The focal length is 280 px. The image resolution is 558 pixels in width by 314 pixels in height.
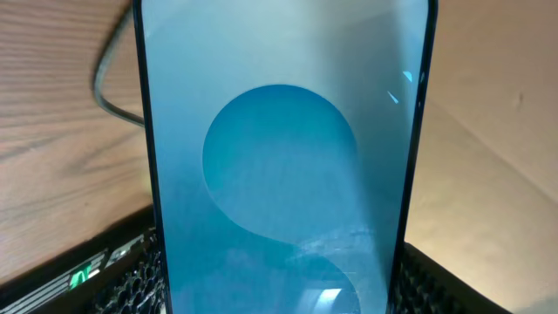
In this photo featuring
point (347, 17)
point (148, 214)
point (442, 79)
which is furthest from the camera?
point (442, 79)

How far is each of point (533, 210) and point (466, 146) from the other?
22.0cm

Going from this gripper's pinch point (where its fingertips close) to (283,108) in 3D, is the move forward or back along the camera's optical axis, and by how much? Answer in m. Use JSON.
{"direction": "back", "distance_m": 0.018}

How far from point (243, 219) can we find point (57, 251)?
33.9 cm

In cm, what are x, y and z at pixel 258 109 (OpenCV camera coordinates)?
(-0.6, -1.3, 7.8)

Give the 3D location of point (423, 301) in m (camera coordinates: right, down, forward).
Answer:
(0.037, 0.038, 0.074)

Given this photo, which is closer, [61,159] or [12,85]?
[12,85]

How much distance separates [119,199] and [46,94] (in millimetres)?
198

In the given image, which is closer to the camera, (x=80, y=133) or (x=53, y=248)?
(x=80, y=133)

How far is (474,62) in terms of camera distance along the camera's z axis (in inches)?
26.36

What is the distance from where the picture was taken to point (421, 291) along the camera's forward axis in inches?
2.91

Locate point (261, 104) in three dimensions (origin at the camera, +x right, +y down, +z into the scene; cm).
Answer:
(-0.6, -1.4, 7.7)

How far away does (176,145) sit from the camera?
3.11 inches

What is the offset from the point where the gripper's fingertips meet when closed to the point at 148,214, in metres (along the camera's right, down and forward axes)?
(-0.195, 0.050, 0.322)

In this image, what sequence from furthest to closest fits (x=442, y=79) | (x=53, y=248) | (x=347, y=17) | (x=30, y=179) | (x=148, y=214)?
(x=442, y=79) → (x=148, y=214) → (x=53, y=248) → (x=30, y=179) → (x=347, y=17)

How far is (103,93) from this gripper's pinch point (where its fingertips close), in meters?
0.18

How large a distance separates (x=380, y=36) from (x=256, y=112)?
0.124ft

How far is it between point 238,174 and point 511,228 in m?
0.90

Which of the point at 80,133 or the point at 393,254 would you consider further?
the point at 80,133

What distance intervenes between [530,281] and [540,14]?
2.127ft

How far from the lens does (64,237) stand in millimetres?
301

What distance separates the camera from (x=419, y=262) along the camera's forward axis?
77 mm

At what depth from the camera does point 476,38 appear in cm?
65.5

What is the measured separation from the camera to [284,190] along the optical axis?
0.272 feet

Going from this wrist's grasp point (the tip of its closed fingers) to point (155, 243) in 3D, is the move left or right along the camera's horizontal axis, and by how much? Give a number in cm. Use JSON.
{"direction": "left", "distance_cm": 3.8}

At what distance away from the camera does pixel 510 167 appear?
2.265ft

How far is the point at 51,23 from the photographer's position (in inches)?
5.50
